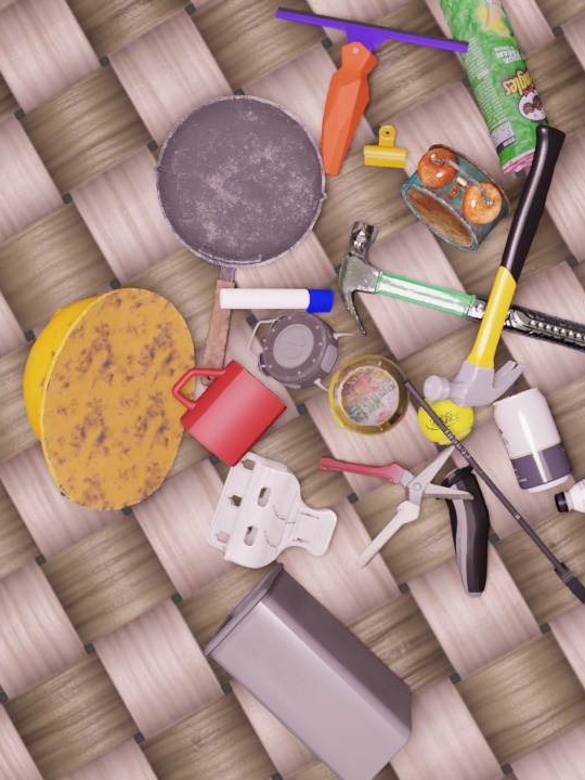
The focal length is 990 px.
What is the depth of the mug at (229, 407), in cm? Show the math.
Endpoints: (184, 373), (259, 439)
Real size ≈ 11.8 cm
Size in the image = sqrt((259 - 184)^2 + (439 - 373)^2) = 100 px
Depth = focal length * real size / size in the image = 990 * 11.8 / 100 = 116.8 cm
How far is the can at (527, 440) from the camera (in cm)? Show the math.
Endpoints: (515, 394), (549, 488)
Real size ≈ 11.9 cm
Size in the image = sqrt((549 - 515)^2 + (488 - 394)^2) = 100 px
Depth = focal length * real size / size in the image = 990 * 11.9 / 100 = 117.8 cm
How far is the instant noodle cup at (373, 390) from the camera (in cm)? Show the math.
Endpoints: (328, 397), (408, 397)
Real size ≈ 9.4 cm
Size in the image = 408 - 328 = 80 px
Depth = focal length * real size / size in the image = 990 * 9.4 / 80 = 116.3 cm
